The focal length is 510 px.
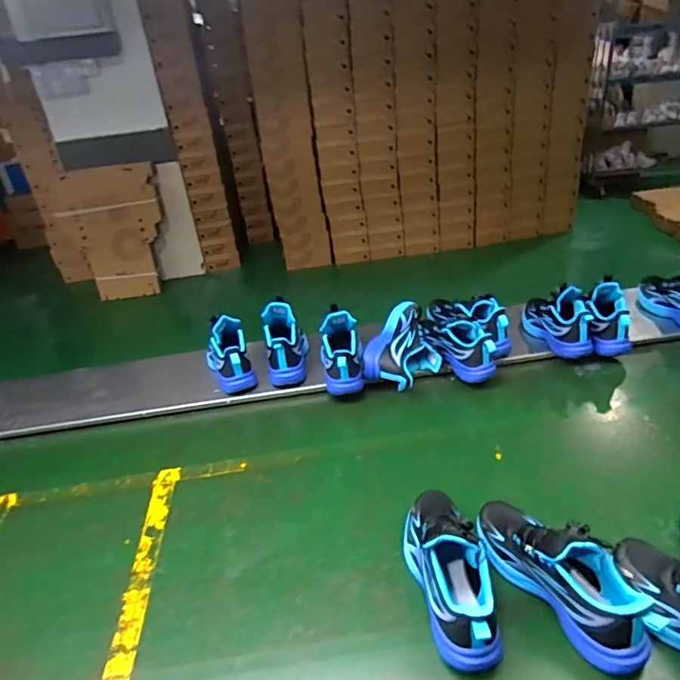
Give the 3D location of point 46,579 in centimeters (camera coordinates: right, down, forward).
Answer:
(-43.3, 35.4, 75.6)

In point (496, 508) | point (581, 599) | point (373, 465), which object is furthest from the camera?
point (373, 465)

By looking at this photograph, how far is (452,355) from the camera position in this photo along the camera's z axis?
1.078 m

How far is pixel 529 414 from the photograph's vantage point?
1.028 m

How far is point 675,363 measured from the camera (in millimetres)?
1116

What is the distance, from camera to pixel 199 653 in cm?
66.8

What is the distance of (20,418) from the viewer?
3.730 ft

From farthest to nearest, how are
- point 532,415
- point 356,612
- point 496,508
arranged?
1. point 532,415
2. point 496,508
3. point 356,612

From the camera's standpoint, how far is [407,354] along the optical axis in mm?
1075

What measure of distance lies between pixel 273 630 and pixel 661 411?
0.821m

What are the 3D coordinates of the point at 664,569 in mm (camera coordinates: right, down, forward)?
(403, 285, 636)

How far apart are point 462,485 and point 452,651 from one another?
300 millimetres

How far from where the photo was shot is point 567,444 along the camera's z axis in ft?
3.082

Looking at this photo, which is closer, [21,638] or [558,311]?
[21,638]

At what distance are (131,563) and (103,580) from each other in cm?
4.4

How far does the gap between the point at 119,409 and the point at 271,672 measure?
2.320 feet

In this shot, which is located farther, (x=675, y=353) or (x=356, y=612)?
(x=675, y=353)

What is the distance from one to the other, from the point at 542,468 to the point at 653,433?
0.235 metres

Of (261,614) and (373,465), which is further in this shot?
(373,465)

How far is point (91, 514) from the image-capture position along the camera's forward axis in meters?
0.865

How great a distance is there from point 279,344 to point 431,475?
0.401 m

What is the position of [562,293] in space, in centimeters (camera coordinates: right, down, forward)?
(47.9, -10.0, 110.3)

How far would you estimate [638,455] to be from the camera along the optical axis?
88.4 centimetres
